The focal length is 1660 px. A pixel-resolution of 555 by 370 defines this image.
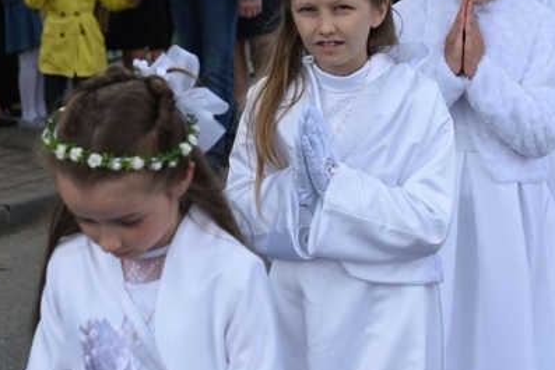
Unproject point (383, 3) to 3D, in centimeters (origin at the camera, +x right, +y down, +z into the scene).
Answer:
(26, -44, 399)

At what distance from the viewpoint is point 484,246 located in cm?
455

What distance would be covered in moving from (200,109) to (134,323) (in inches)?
18.4

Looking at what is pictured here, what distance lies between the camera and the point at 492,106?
14.6ft

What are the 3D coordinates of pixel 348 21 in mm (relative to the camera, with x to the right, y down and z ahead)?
(166, -382, 3858)

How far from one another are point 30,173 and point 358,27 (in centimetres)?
555

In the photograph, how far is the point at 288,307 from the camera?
3.93m

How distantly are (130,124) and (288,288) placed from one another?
34.2 inches

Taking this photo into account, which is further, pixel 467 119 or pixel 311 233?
pixel 467 119

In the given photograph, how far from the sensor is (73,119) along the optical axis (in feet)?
10.5

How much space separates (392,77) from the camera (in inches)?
155

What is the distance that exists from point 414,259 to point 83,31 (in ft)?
20.4

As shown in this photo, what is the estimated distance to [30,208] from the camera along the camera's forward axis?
28.0ft

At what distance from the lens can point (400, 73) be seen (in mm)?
3948

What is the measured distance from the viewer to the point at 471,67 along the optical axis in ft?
14.8

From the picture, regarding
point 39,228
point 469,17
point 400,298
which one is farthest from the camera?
point 39,228

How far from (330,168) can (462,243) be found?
1.01 m

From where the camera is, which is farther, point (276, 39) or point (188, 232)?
point (276, 39)

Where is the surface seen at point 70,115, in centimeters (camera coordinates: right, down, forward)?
(-40, -13, 321)

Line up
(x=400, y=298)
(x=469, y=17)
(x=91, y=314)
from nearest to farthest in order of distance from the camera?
(x=91, y=314)
(x=400, y=298)
(x=469, y=17)

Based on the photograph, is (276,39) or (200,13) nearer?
(276,39)

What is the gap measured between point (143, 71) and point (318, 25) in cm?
62

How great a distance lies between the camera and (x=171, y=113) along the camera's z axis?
3.26m
